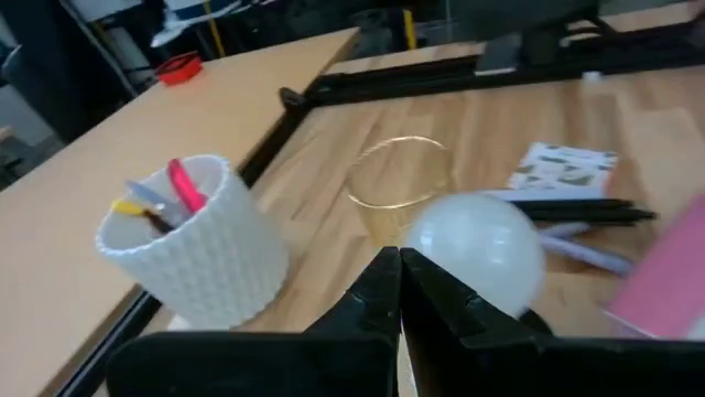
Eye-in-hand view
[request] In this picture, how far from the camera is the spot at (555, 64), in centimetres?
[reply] 44.7 centimetres
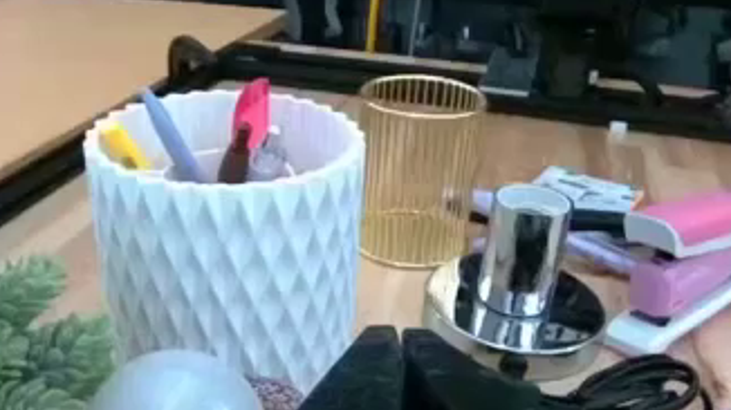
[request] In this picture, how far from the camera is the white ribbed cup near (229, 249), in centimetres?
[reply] 26.3 centimetres
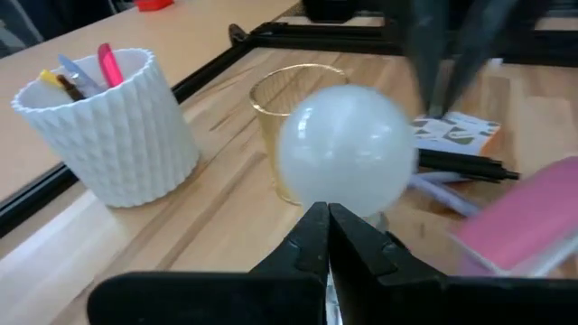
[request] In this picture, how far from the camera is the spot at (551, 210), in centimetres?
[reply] 15.4 centimetres
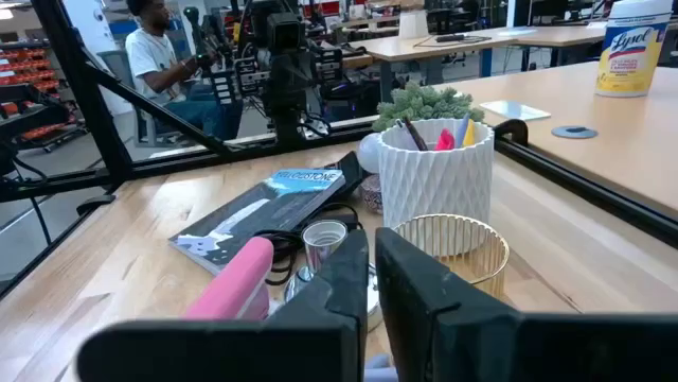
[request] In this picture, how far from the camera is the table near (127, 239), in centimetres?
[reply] 48.7 centimetres
